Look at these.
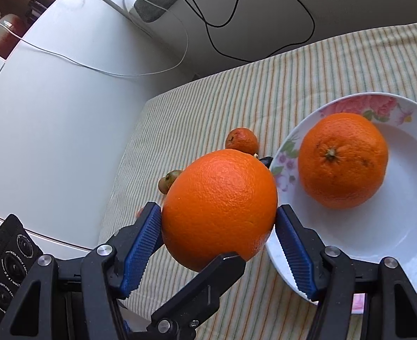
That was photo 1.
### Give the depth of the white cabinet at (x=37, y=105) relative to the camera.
The depth of the white cabinet at (x=37, y=105) is 36.0 cm.

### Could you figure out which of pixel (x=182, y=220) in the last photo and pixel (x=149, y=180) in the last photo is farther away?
Ranking pixel (x=182, y=220) in the last photo and pixel (x=149, y=180) in the last photo by depth, the farther comes out as pixel (x=149, y=180) in the last photo.

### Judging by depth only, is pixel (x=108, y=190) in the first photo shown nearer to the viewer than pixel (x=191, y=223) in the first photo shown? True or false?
False

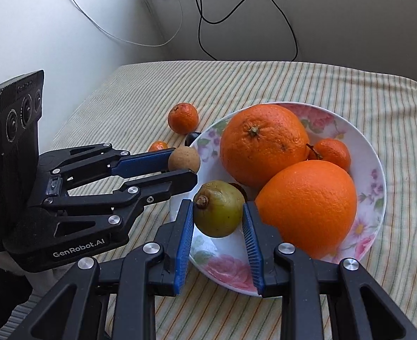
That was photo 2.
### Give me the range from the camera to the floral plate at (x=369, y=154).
Seen from the camera, the floral plate at (x=369, y=154) lies at a depth of 14.4 cm.

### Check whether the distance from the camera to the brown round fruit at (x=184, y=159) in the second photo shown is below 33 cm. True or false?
True

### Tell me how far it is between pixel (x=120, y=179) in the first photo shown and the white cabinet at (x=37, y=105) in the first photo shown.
Measured point to point, pixel (x=120, y=179) in the first photo shown and the white cabinet at (x=37, y=105) in the first photo shown are 26.6 cm apart.

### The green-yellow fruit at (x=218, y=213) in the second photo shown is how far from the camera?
The distance from the camera to the green-yellow fruit at (x=218, y=213) in the second photo shown is 11.4 cm.

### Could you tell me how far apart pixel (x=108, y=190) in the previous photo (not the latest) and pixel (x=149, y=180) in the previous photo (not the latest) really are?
From pixel (x=108, y=190) in the previous photo (not the latest) to pixel (x=149, y=180) in the previous photo (not the latest) it is 18.8 cm.

